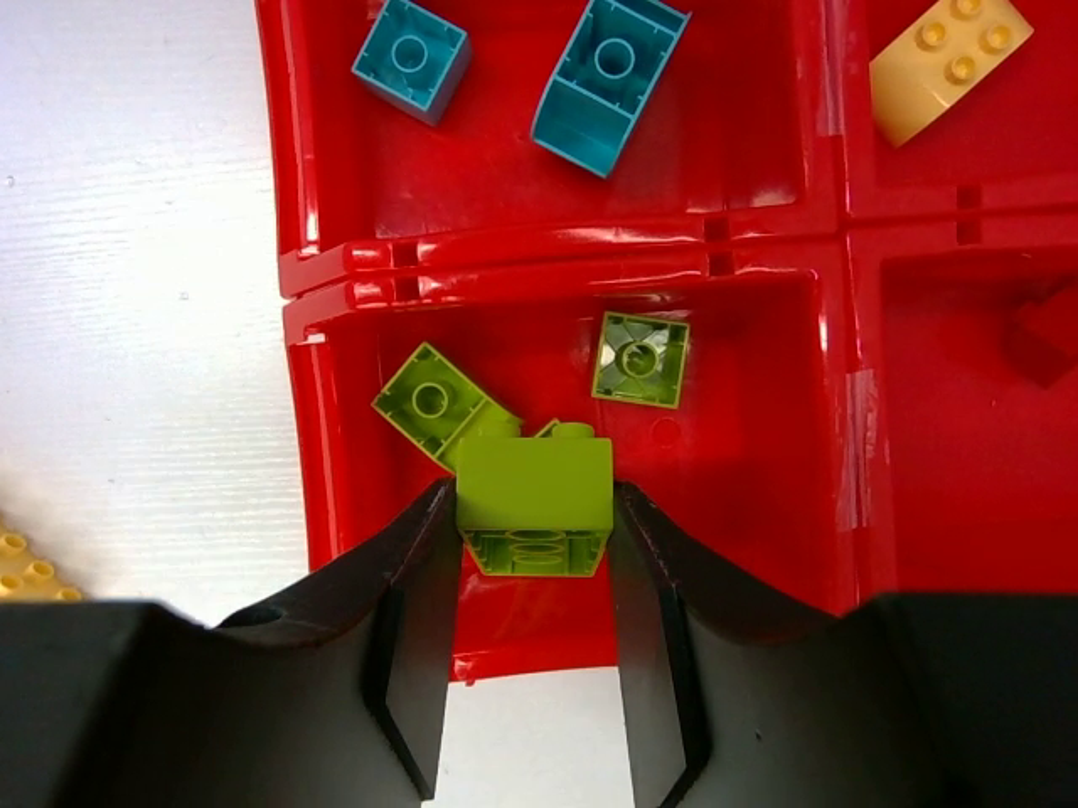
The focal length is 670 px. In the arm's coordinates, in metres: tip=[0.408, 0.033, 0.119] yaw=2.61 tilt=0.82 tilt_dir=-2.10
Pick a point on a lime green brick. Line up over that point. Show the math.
Lime green brick: pixel (536, 480)
Where the gripper would land: (533, 494)
Gap right in the picture ≈ 0.001 m
Gap up in the picture ≈ 0.005 m
Picture right, in the arm's axes = (cos(yaw), sin(yaw)) = (cos(2.61), sin(2.61)) = (-0.862, 0.507)
Picture up, in the arm's axes = (-sin(yaw), cos(yaw)) = (-0.507, -0.862)
Move = gap right × picture right + gap up × picture up = 0.001 × (-0.862, 0.507) + 0.005 × (-0.507, -0.862) = (-0.003, -0.004) m
Target = tip + move = (0.408, 0.033) + (-0.003, -0.004) = (0.405, 0.029) m
Length of the move = √((-0.003)² + (-0.004)²) = 0.005 m
Lined up to begin with (within 0.02 m)? 0.005 < 0.02, so yes
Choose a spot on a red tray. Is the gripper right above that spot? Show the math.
Red tray: pixel (565, 253)
Where the gripper would land: (533, 494)
Gap right in the picture ≈ 0.008 m
Gap up in the picture ≈ 0.061 m
Picture right, in the arm's axes = (cos(yaw), sin(yaw)) = (cos(2.61), sin(2.61)) = (-0.862, 0.507)
Picture up, in the arm's axes = (-sin(yaw), cos(yaw)) = (-0.507, -0.862)
Move = gap right × picture right + gap up × picture up = 0.008 × (-0.862, 0.507) + 0.061 × (-0.507, -0.862) = (-0.038, -0.049) m
Target = tip + move = (0.408, 0.033) + (-0.038, -0.049) = (0.370, -0.016) m
Length of the move = √((-0.038)² + (-0.049)²) = 0.062 m
Lined up (within 0.02 m)? 0.062 ≥ 0.02, so no
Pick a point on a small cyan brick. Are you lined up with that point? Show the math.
Small cyan brick: pixel (410, 56)
Where the gripper would land: (533, 494)
Gap right in the picture ≈ -0.045 m
Gap up in the picture ≈ 0.144 m
Picture right, in the arm's axes = (cos(yaw), sin(yaw)) = (cos(2.61), sin(2.61)) = (-0.862, 0.507)
Picture up, in the arm's axes = (-sin(yaw), cos(yaw)) = (-0.507, -0.862)
Move = gap right × picture right + gap up × picture up = -0.045 × (-0.862, 0.507) + 0.144 × (-0.507, -0.862) = (-0.034, -0.147) m
Target = tip + move = (0.408, 0.033) + (-0.034, -0.147) = (0.374, -0.114) m
Length of the move = √((-0.034)² + (-0.147)²) = 0.151 m
Lined up (within 0.02 m)? 0.151 ≥ 0.02, so no
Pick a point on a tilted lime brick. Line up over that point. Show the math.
Tilted lime brick: pixel (432, 401)
Where the gripper would land: (533, 494)
Gap right in the picture ≈ -0.039 m
Gap up in the picture ≈ 0.017 m
Picture right, in the arm's axes = (cos(yaw), sin(yaw)) = (cos(2.61), sin(2.61)) = (-0.862, 0.507)
Picture up, in the arm's axes = (-sin(yaw), cos(yaw)) = (-0.507, -0.862)
Move = gap right × picture right + gap up × picture up = -0.039 × (-0.862, 0.507) + 0.017 × (-0.507, -0.862) = (0.025, -0.034) m
Target = tip + move = (0.408, 0.033) + (0.025, -0.034) = (0.433, -0.001) m
Length of the move = √(0.025² + (-0.034)²) = 0.042 m
Lined up to begin with (within 0.02 m)? 0.042 ≥ 0.02, so no
